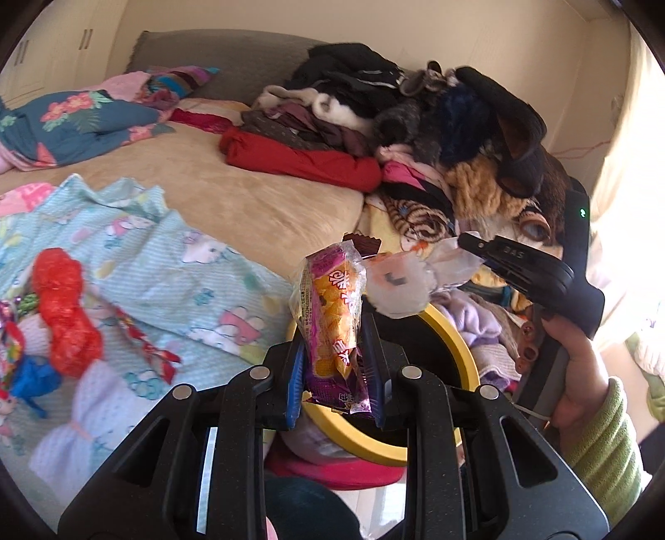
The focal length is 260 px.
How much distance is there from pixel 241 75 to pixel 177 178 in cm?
106.4

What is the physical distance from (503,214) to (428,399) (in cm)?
82.9

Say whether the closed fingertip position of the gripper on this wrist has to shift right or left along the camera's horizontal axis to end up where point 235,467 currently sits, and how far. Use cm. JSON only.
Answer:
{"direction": "left", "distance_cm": 2.2}

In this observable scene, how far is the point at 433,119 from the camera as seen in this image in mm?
714

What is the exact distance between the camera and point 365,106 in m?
0.77

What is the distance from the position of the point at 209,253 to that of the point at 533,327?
1.274 feet

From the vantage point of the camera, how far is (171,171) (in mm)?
540

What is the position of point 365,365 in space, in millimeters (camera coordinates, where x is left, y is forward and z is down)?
(-13, 93, 39)

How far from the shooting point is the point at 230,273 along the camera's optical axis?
1.062ft

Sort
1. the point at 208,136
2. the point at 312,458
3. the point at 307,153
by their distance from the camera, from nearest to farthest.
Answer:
the point at 312,458, the point at 307,153, the point at 208,136

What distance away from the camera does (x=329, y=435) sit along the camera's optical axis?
0.630ft

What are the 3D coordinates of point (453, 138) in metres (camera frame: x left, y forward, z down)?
(-0.381, 0.669, -0.394)

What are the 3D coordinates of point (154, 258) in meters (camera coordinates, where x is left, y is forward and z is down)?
(0.237, 0.282, -0.008)

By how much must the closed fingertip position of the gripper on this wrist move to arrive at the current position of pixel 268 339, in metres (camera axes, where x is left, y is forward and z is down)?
(0.073, 0.149, 0.052)

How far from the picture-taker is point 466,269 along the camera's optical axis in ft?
0.83

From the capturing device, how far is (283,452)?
0.36 meters

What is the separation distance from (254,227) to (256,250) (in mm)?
73

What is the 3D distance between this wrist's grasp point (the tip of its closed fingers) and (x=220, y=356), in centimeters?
16.6

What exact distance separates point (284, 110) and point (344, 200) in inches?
14.64

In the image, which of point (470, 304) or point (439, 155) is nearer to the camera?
point (470, 304)

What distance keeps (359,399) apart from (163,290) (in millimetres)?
278

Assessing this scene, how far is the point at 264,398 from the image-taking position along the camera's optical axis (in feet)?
0.23

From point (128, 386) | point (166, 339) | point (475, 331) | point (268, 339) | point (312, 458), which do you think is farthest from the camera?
point (475, 331)

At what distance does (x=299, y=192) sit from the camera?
0.65 metres

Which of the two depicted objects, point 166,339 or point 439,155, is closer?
point 166,339

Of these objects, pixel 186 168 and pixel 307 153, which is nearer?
pixel 186 168

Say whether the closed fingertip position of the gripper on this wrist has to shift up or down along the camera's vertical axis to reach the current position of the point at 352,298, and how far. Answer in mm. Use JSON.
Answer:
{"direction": "up", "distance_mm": 20}
